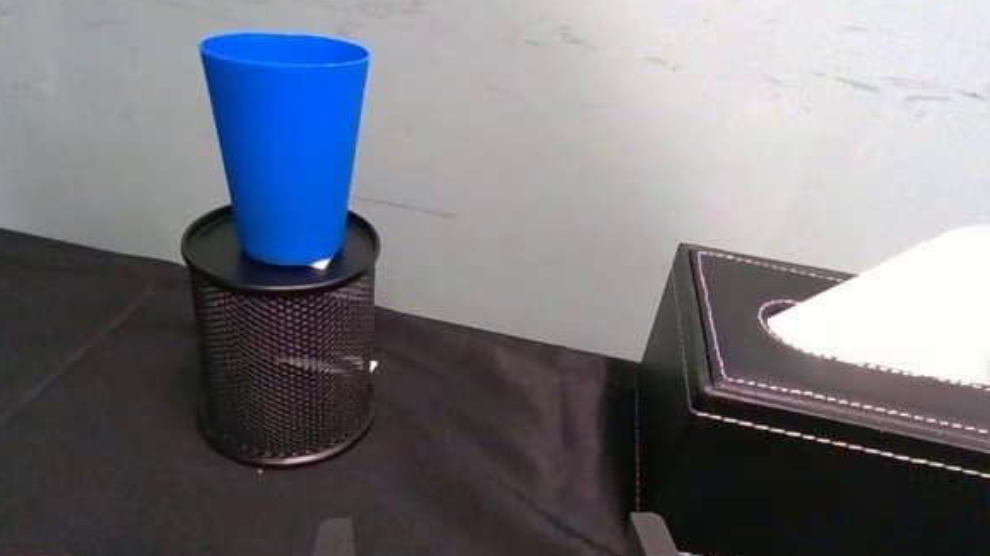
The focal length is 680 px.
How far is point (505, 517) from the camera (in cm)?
29.9
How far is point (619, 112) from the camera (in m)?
0.584
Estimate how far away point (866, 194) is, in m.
0.567
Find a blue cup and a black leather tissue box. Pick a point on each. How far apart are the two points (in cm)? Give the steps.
Blue cup: pixel (288, 146), depth: about 23.9 cm
Black leather tissue box: pixel (819, 438), depth: about 23.2 cm
Offset in the image plane: about 21.2 cm
Depth offset = 23.9 - 23.2 = 0.7 cm
Straight-line distance = sqrt(offset in the image plane^2 + depth offset^2) = sqrt(21.2^2 + 0.7^2) = 21.2 cm
